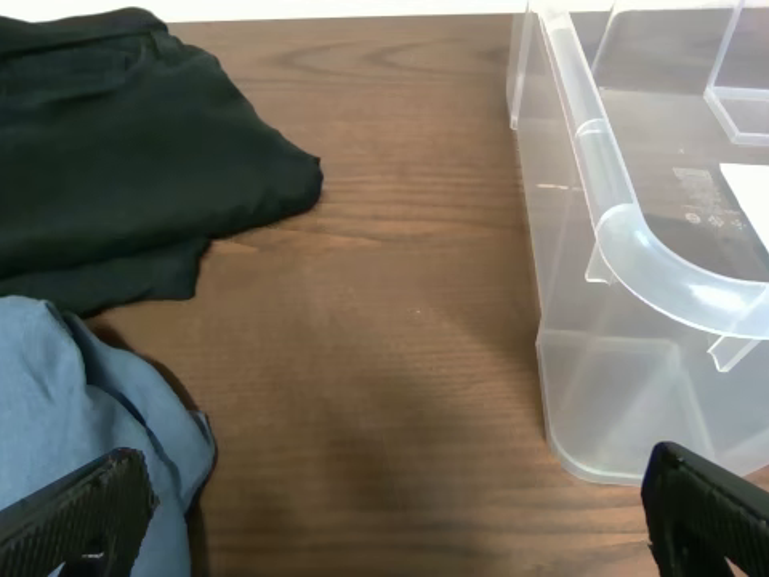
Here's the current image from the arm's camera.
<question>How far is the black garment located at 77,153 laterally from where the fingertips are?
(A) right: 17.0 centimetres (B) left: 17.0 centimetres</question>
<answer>(B)</answer>
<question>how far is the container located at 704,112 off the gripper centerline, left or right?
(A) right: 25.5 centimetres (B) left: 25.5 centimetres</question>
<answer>(A)</answer>
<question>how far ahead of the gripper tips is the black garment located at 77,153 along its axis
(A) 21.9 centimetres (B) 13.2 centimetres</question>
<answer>(A)</answer>
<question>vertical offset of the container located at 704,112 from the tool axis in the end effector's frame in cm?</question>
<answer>Up: 1.7 centimetres</answer>
